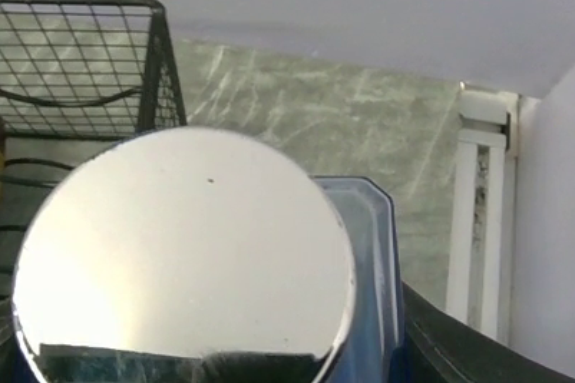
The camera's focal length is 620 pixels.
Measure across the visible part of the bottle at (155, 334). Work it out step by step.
Physical span ≈ 5.9 cm
Edges: (16, 334), (405, 334)
Apparent span = 405 - 16 = 389 px
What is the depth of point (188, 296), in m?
0.079
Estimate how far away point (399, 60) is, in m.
0.418
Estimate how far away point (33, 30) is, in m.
0.422
